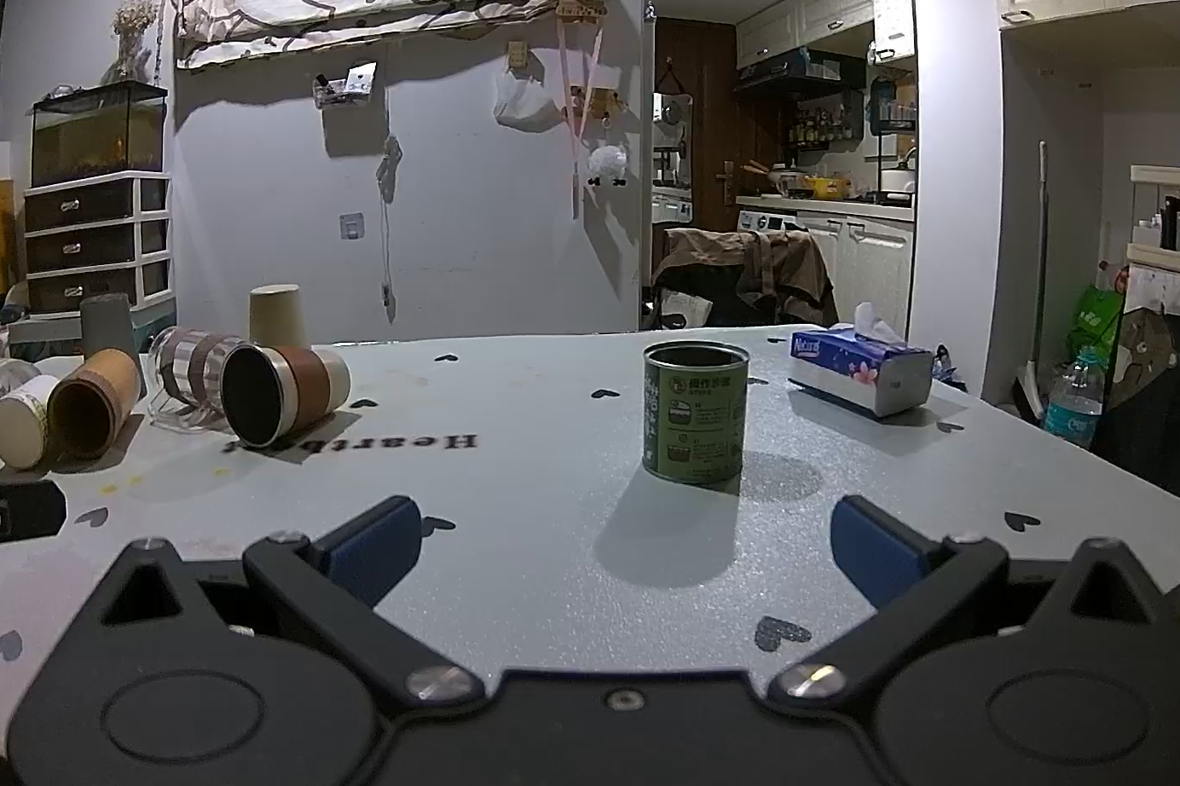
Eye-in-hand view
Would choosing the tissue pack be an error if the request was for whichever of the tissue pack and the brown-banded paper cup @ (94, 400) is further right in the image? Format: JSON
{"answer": "no"}
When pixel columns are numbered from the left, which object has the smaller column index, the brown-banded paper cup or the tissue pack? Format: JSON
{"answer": "the brown-banded paper cup"}
